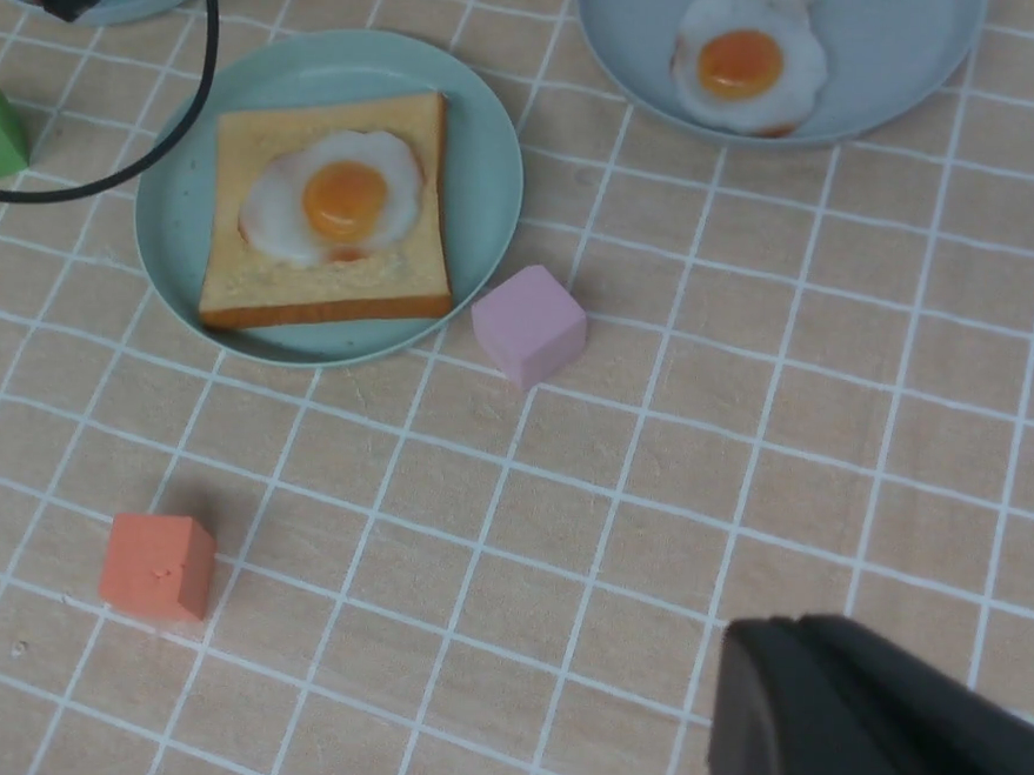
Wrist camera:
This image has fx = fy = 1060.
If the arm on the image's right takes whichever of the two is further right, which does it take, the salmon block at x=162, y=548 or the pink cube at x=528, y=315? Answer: the pink cube
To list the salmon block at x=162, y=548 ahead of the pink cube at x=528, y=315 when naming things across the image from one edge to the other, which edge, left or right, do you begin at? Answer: left
